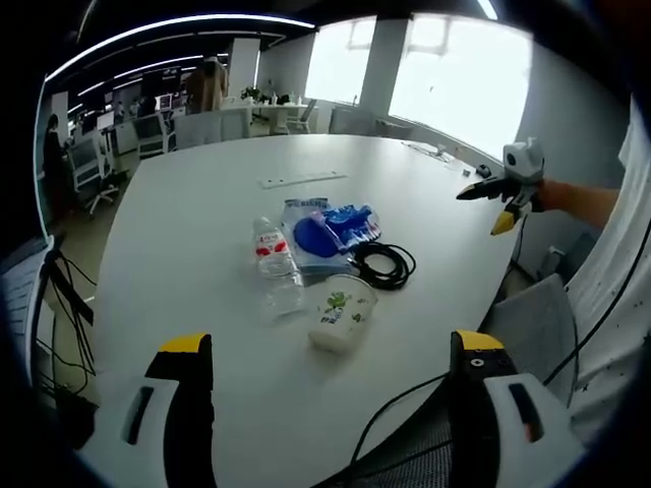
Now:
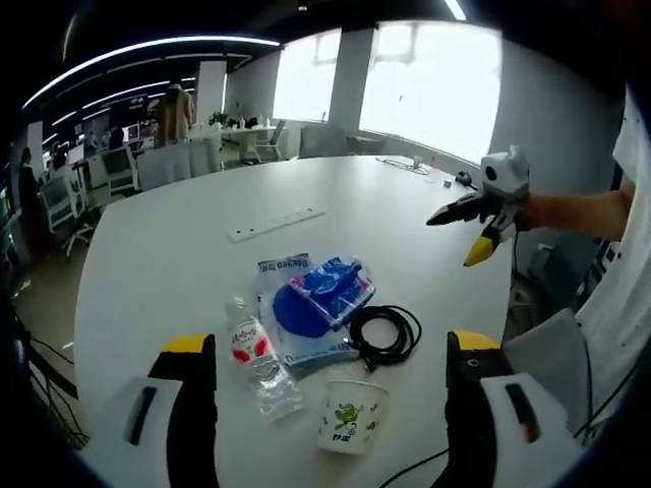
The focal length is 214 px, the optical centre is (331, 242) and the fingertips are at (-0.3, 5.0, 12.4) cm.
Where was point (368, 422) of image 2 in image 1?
[354, 312]
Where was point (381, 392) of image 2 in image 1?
[371, 293]
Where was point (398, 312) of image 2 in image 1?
[397, 252]
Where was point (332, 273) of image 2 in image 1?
[345, 213]
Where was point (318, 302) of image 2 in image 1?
[331, 228]
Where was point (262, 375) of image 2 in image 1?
[276, 274]
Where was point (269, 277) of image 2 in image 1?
[292, 211]
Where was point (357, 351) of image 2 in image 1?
[358, 270]
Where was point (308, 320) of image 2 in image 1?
[321, 243]
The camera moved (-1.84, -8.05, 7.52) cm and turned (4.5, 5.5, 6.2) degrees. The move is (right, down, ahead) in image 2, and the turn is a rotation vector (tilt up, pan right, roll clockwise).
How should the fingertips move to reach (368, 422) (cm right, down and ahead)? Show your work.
Same point in image 1: (354, 312)
Lens distortion: too large to triangulate
Estimated depth ≈ 15.3 cm
Right of the camera ≈ 3.7 cm
Down from the camera ≈ 17.8 cm
Offset = (right, down, depth) - fingertips = (3.7, 17.8, 15.3) - (-0.3, 5.0, 12.4) = (4.0, 12.8, 2.9) cm
If I closed now, would that point be between the fingertips? no
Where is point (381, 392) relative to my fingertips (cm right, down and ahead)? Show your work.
Same point in image 1: (371, 293)
Lens distortion: too large to triangulate
Estimated depth ≈ 18.1 cm
Right of the camera ≈ 5.4 cm
Down from the camera ≈ 16.0 cm
Offset = (right, down, depth) - fingertips = (5.4, 16.0, 18.1) - (-0.3, 5.0, 12.4) = (5.7, 11.0, 5.7) cm
If I closed now, would that point be between the fingertips? no
